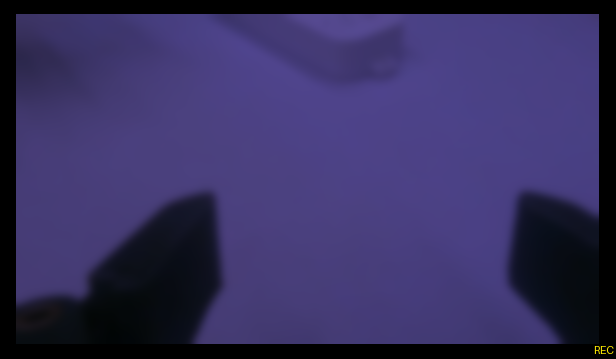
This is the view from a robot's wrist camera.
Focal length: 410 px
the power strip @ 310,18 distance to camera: 304 millimeters.
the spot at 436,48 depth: 330 millimeters.
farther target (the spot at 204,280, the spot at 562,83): The spot at 562,83.
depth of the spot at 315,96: 281 millimeters.
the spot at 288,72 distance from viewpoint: 308 millimeters.
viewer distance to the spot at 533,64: 304 millimeters.
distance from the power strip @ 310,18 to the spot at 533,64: 174 millimeters.
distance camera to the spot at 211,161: 234 millimeters.
